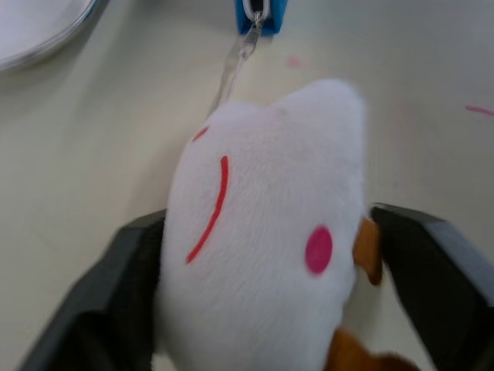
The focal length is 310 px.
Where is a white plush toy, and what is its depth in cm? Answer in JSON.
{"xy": [263, 223], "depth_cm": 7.1}
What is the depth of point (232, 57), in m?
0.146
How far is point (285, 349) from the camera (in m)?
0.061
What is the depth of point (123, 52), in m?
0.150
